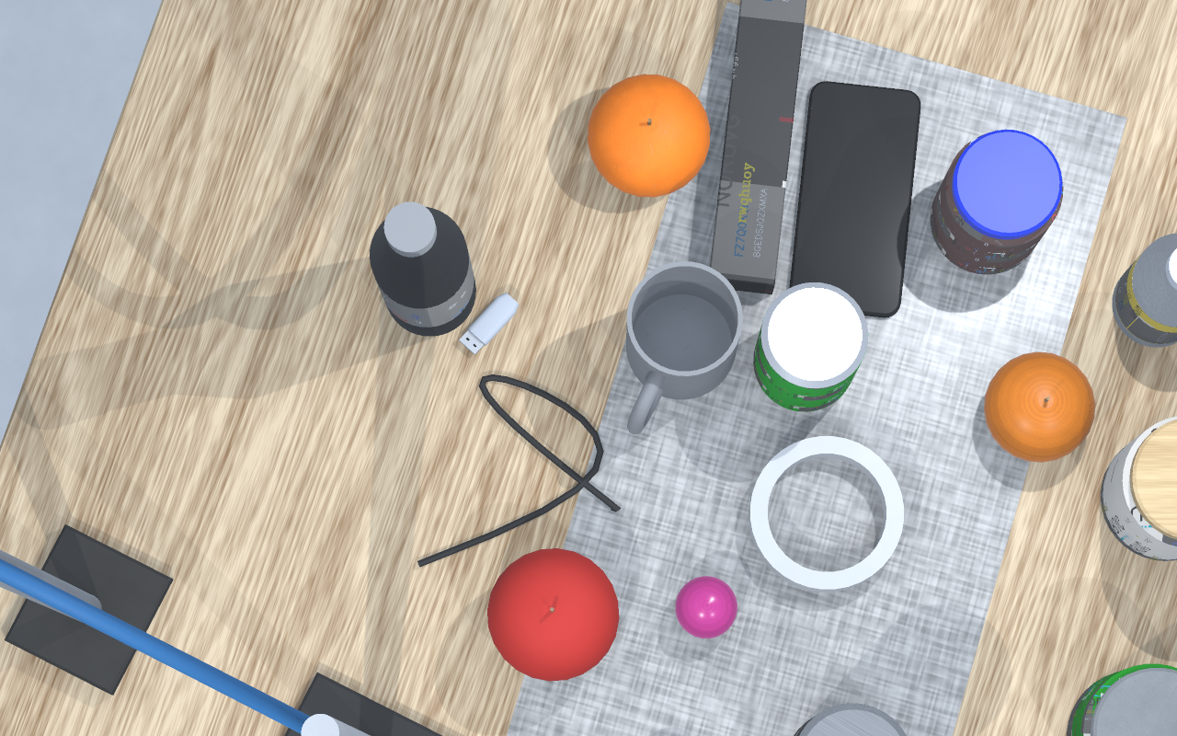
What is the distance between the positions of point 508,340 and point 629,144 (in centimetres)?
15.6

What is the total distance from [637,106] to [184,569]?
41.6cm

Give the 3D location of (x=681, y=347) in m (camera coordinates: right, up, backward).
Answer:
(0.060, 0.013, -2.215)

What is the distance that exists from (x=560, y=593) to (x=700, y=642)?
0.119m

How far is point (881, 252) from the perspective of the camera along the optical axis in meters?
2.219

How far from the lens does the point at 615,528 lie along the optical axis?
2203 mm

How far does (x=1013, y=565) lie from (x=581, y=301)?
12.88 inches

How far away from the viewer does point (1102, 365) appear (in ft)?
7.273

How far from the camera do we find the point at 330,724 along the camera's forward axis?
1771 millimetres

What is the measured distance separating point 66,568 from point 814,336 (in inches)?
19.82

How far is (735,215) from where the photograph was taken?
2.193 meters

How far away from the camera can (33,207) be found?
9.877ft

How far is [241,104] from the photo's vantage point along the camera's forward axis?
2.245 metres

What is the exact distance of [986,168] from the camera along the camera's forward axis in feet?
6.892

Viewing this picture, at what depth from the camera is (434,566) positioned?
7.222ft

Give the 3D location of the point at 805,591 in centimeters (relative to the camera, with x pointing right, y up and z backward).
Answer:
(13.9, -14.3, -219.7)

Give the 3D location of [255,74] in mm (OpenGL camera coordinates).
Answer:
(-219, 193, -2247)

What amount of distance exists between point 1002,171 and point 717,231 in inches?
7.76
